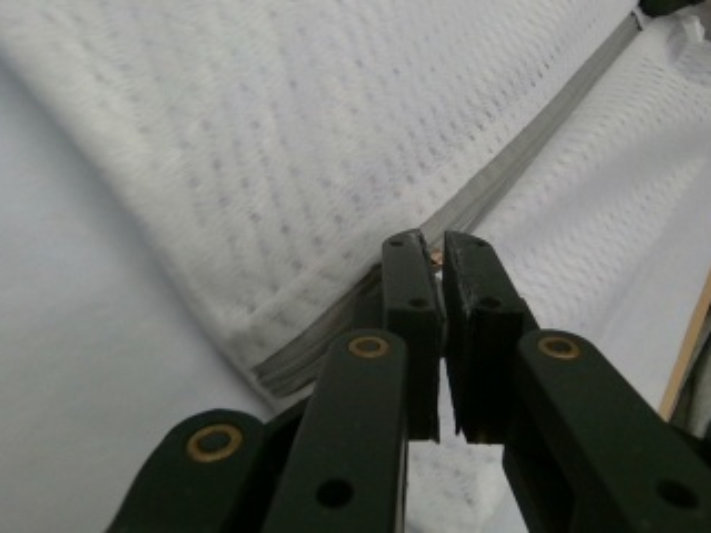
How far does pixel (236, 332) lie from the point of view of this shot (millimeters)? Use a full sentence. The estimated depth of pixel (236, 332) from the camera is 106mm.
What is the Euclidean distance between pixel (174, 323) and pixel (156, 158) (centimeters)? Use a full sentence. The 3D distance between pixel (174, 323) and pixel (156, 158) comes to 3.9cm.
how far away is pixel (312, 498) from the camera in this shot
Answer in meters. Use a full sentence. From the lens, pixel (312, 498) is about 0.048m away.
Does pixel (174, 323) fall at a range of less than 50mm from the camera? No
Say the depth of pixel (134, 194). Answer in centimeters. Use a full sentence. The estimated depth of pixel (134, 194) from the camera is 11.4cm.
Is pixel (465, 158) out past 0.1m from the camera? Yes
